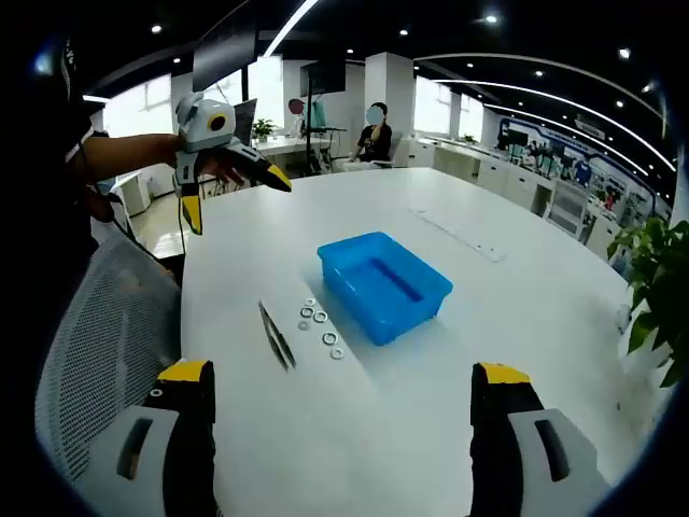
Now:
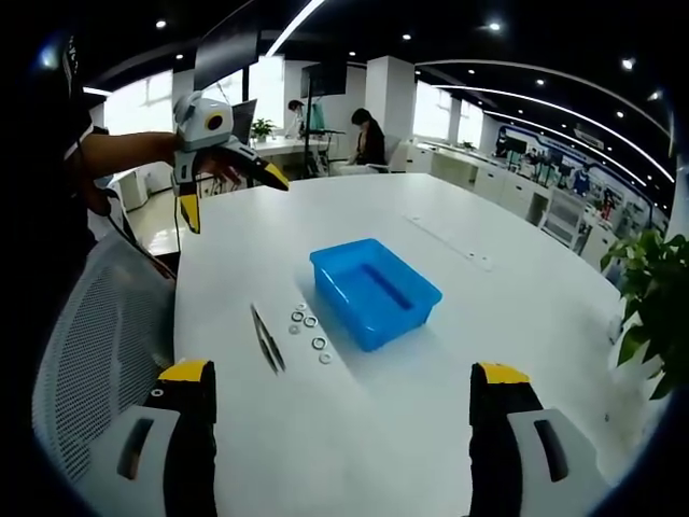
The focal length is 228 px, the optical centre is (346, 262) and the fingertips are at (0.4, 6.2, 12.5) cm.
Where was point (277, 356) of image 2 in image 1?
[288, 353]
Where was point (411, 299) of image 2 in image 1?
[421, 292]
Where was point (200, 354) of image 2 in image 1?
[202, 355]
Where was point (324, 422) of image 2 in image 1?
[336, 419]
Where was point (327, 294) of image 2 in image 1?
[336, 288]
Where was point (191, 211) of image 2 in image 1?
[193, 212]
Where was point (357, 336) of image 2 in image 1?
[368, 330]
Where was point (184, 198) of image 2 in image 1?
[186, 199]
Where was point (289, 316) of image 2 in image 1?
[297, 312]
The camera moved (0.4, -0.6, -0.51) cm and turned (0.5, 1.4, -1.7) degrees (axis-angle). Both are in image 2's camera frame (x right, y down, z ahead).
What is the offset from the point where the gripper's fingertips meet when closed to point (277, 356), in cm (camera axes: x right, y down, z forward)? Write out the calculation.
Match in image 1: (288, 353)
Lens distortion: small
Without the rotation = (288, 353) rotated by (-0.5, -1.4, 1.7) degrees = (279, 354)
Parallax in x = 279 - 277 = 2 px, too small to triangulate
Depth by eye ≈ 24.9 cm
Right of the camera ≈ -8.3 cm
Down from the camera ≈ 11.3 cm
Offset = (right, down, depth) - fingertips = (-8.3, 11.3, 24.9) - (0.4, 6.2, 12.5) = (-8.7, 5.1, 12.4) cm
Between the fingers? no
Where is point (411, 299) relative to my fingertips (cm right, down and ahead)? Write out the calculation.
Match in image 1: (421, 292)
Lens distortion: small
Without the rotation = (421, 292) rotated by (-0.5, -1.4, 1.7) degrees = (414, 296)
Parallax in x = 414 - 411 = 3 px, too small to triangulate
Depth by eye ≈ 32.8 cm
Right of the camera ≈ 9.7 cm
Down from the camera ≈ 5.5 cm
Offset = (right, down, depth) - fingertips = (9.7, 5.5, 32.8) - (0.4, 6.2, 12.5) = (9.3, -0.7, 20.3) cm
Between the fingers? no
